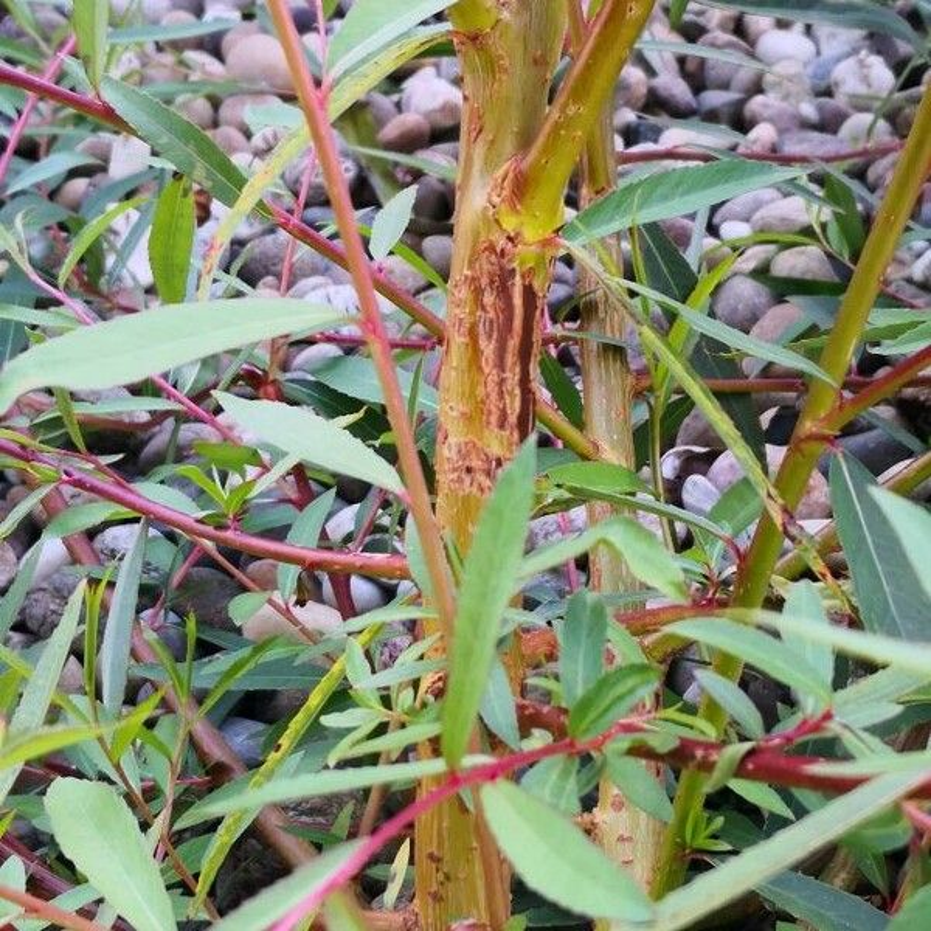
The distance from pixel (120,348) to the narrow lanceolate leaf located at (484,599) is 13 centimeters.
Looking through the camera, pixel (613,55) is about 62 centimeters away.
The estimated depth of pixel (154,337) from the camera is 55 centimeters.
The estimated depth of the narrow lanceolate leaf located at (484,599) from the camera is 53 centimeters.
